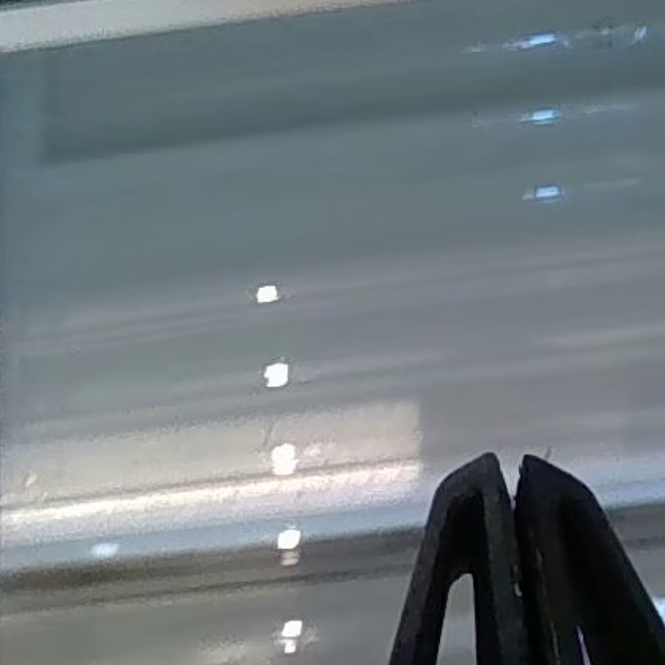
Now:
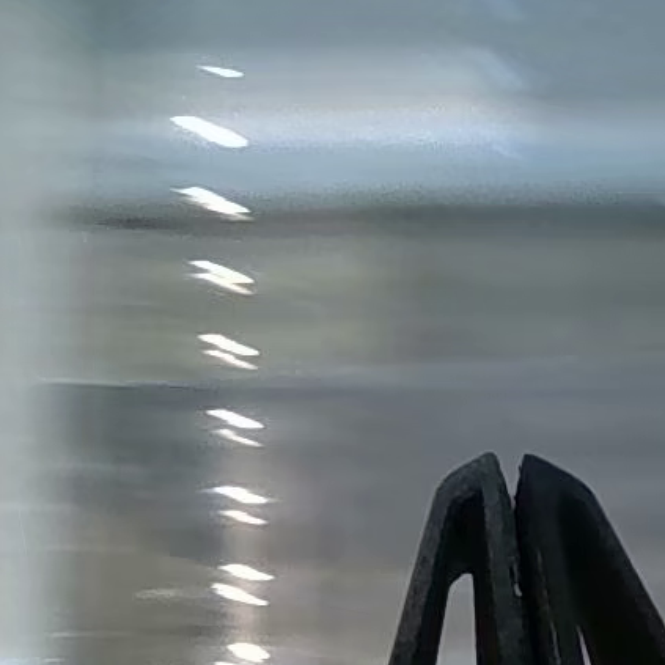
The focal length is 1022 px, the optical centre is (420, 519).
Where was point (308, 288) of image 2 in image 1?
[219, 661]
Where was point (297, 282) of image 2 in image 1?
[207, 654]
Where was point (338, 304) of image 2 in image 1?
out of view
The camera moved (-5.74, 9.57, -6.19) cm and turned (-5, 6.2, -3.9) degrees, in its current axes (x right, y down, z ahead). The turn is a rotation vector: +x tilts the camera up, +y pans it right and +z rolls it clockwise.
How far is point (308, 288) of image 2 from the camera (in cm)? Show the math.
In image 1: (219, 661)
Lens distortion: small
With the camera's turn undone = (219, 661) rotated by (5, -6.2, 3.9) degrees = (97, 556)
Parallax in y = 556 - 288 = 268 px
Pixels from centre = 556 - 519 = 37 px
Depth = (focal length * move down - pixels from centre * move ahead) / parallax = (1022 * 9.57 - 37 * (-6.19)) / 268 = (9780.54 - (-229.03)) / 268 = 10009.57 / 268 = 37.3 cm
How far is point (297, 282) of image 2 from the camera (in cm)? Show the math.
In image 1: (207, 654)
Lens distortion: small
With the camera's turn undone = (207, 654) rotated by (5, -6.2, 3.9) degrees = (85, 548)
Parallax in y = 548 - 282 = 266 px
Pixels from centre = 548 - 519 = 29 px
Depth = (focal length * move down - pixels from centre * move ahead) / parallax = (1022 * 9.57 - 29 * (-6.19)) / 266 = (9780.54 - (-179.51)) / 266 = 9960.05 / 266 = 37.4 cm
